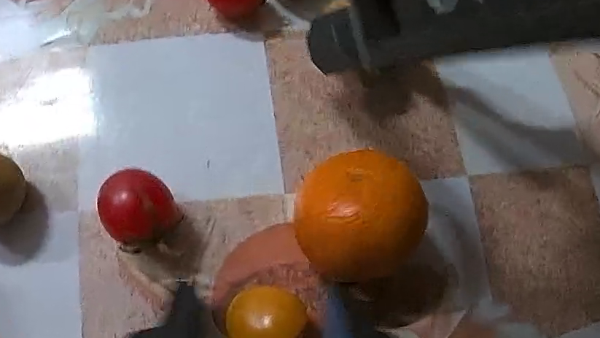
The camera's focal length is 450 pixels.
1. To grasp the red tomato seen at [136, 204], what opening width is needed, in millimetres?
22 millimetres
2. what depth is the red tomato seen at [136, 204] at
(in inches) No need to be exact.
5 inches
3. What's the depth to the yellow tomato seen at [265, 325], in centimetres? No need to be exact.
11 centimetres
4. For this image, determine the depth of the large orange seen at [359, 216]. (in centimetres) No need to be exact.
11 centimetres
